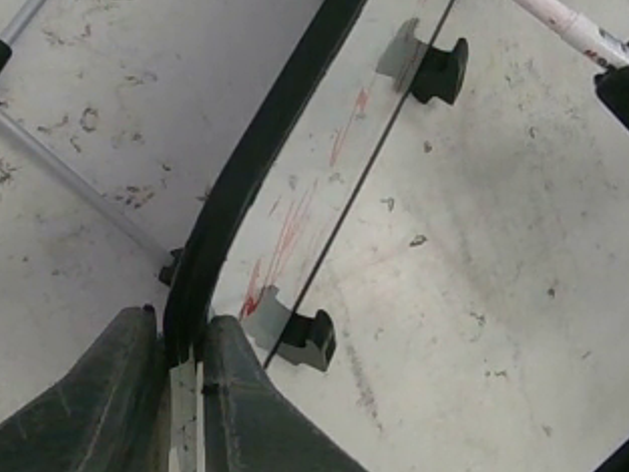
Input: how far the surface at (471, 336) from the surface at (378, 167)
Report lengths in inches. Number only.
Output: 3.7
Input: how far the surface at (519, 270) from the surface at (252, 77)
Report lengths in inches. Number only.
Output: 6.9
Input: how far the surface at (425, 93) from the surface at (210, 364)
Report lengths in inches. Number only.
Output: 11.9
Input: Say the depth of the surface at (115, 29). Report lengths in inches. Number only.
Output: 12.4
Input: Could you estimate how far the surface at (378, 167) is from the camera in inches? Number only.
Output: 15.4
